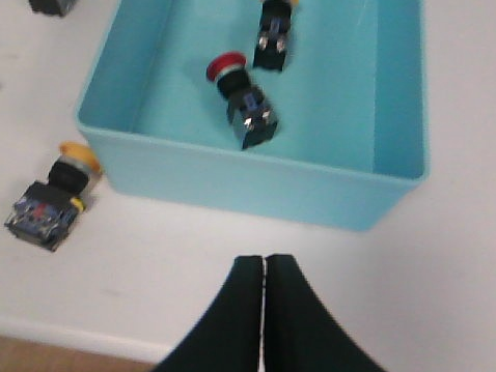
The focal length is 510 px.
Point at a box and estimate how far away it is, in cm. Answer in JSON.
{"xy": [345, 154], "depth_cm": 46.4}
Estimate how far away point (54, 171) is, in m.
0.397
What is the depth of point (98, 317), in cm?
37.7
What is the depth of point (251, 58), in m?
0.511
